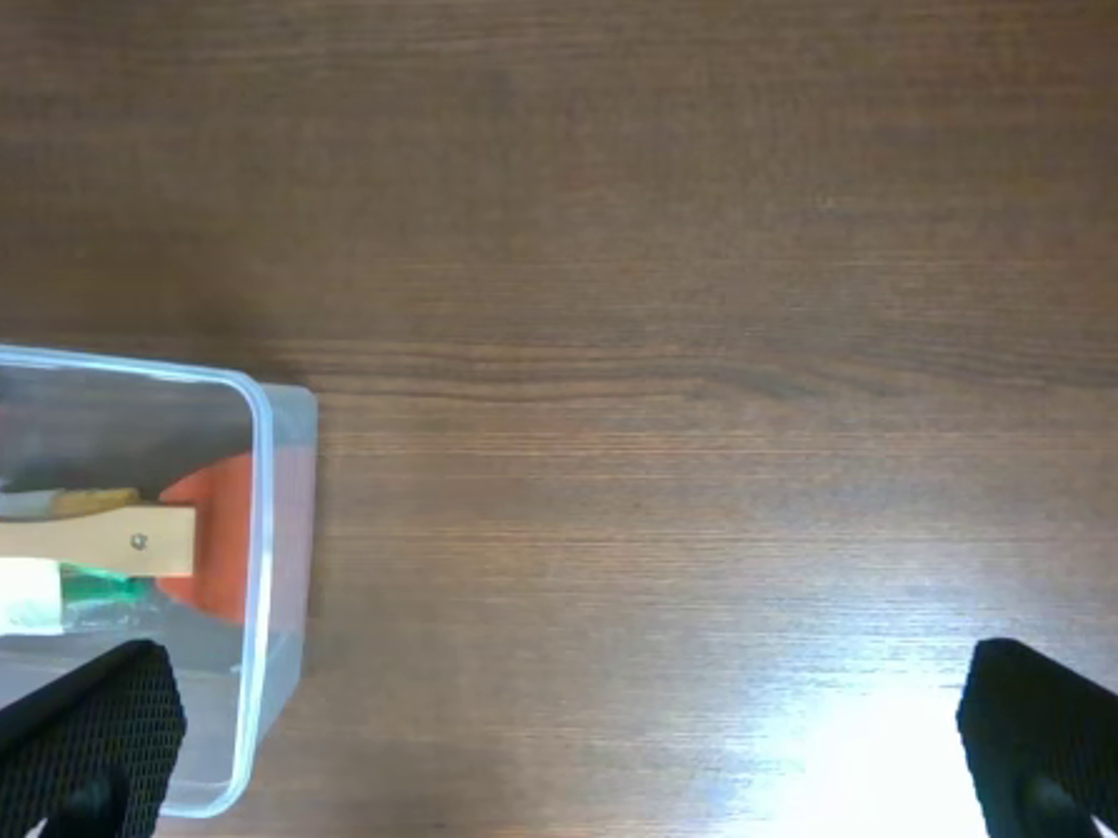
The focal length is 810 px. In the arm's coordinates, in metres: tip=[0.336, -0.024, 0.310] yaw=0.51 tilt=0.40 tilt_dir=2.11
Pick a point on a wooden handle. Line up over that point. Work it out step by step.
Wooden handle: pixel (128, 539)
Spot straight below the gripper: (571, 435)
Error right in the image ≈ -0.211 m
Error up in the image ≈ -0.047 m
Image right, in the arm's axes = (cos(yaw), sin(yaw)) = (cos(0.51), sin(0.51)) = (0.873, 0.488)
Image up, in the arm's axes = (-sin(yaw), cos(yaw)) = (-0.488, 0.873)
Move = error right × image right + error up × image up = -0.211 × (0.873, 0.488) + (-0.047) × (-0.488, 0.873) = (-0.161, -0.144) m
Target = tip + move = (0.336, -0.024) + (-0.161, -0.144) = (0.175, -0.168) m
Length of the move = √((-0.161)² + (-0.144)²) = 0.216 m
Lined up before moving (within 0.02 m)? 0.216 ≥ 0.02, so no
